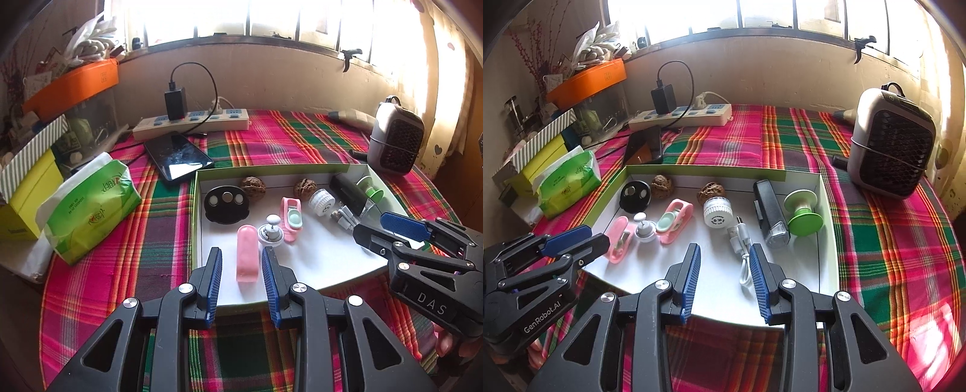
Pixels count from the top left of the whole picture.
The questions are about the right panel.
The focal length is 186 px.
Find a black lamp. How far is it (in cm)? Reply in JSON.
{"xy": [768, 205], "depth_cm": 16.3}
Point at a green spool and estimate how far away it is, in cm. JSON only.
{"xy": [803, 211], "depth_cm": 15.4}
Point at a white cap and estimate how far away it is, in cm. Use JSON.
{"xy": [718, 211], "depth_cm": 16.6}
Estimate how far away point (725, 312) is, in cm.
12.7
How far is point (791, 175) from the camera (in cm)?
18.3
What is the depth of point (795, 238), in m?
0.165
